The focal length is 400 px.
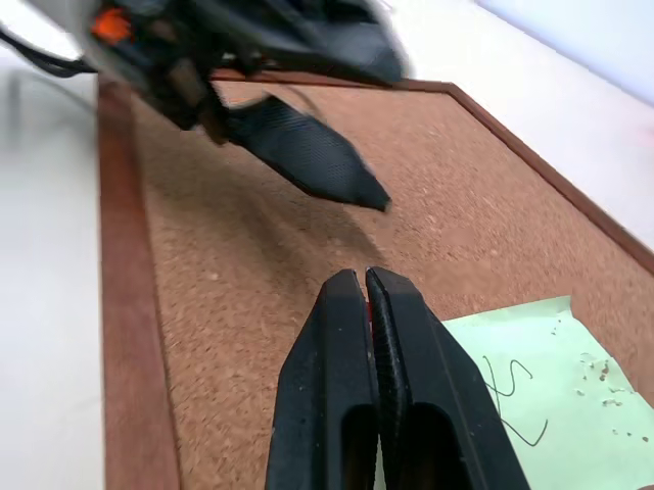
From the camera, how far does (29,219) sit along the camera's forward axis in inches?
6.70

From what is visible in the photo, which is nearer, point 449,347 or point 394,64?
point 449,347

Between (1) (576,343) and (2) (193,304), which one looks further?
(1) (576,343)

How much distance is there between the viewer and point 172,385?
12.4 centimetres

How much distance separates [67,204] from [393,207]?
157 millimetres

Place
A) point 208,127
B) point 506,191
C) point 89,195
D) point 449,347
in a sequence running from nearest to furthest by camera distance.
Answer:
point 449,347, point 208,127, point 89,195, point 506,191

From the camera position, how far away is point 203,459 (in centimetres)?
11.1

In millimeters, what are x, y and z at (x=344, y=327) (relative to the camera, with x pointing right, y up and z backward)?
(5, -15, -72)

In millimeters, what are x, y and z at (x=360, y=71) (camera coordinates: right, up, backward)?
(12, 49, -113)

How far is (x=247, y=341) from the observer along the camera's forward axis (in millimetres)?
140

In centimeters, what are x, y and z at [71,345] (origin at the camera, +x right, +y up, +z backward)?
(-8.4, -3.4, -13.6)

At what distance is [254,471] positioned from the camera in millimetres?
112

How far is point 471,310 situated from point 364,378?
0.126 m

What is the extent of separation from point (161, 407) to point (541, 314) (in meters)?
0.158

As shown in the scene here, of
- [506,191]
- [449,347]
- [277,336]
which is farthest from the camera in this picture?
[506,191]

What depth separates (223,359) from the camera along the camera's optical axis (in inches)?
5.24

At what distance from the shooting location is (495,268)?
19.8 centimetres

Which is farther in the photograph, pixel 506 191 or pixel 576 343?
pixel 506 191

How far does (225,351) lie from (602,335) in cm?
16.9

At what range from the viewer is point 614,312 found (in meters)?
0.195

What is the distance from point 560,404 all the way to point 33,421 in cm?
17.2

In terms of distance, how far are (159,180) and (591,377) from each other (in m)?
0.203

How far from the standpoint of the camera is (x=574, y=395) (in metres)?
0.146
